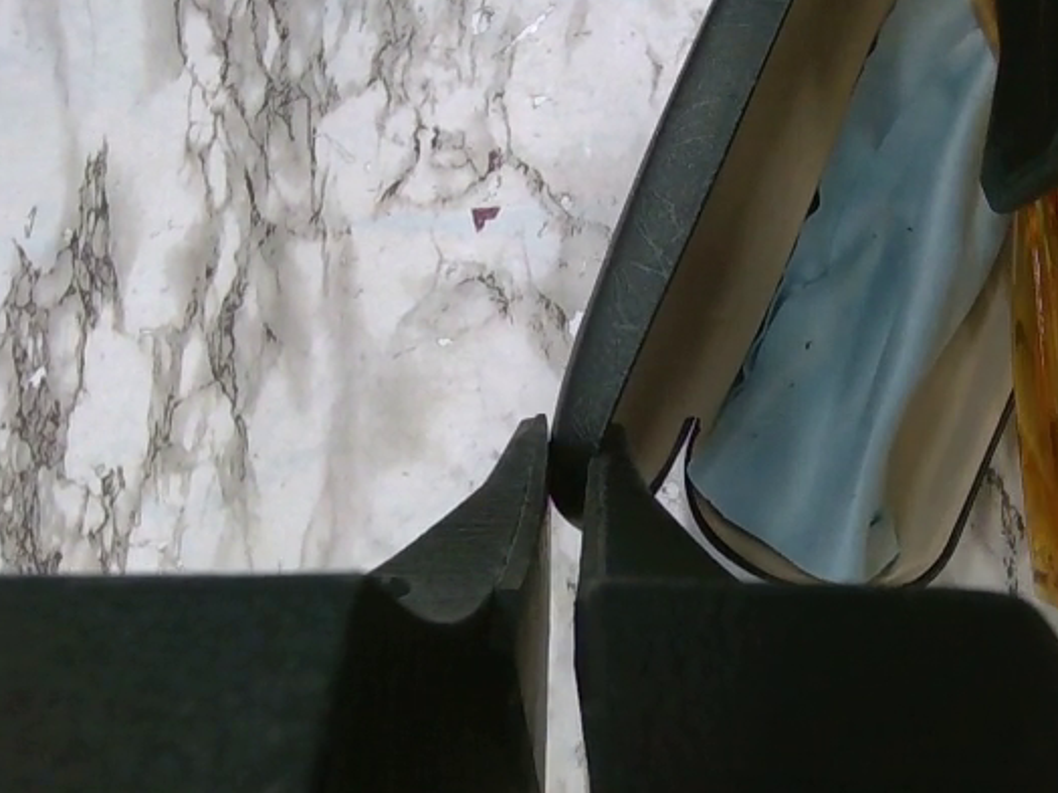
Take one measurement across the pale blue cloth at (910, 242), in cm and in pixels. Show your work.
Physical size ≈ 11.4 cm
Edge pixels: (775, 547), (992, 58)
Size in pixels = √((992 − 775)² + (547 − 58)²) = 535 px
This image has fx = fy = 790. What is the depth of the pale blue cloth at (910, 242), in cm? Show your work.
Distance = focal length × physical size / size in pixels = 790 × 11.4 / 535 = 16.8 cm
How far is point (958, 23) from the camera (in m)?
0.167
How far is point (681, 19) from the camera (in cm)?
22.0
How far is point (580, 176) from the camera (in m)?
0.226
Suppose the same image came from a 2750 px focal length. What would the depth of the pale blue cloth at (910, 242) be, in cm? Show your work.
Distance = focal length × physical size / size in pixels = 2750 × 11.4 / 535 = 58.6 cm
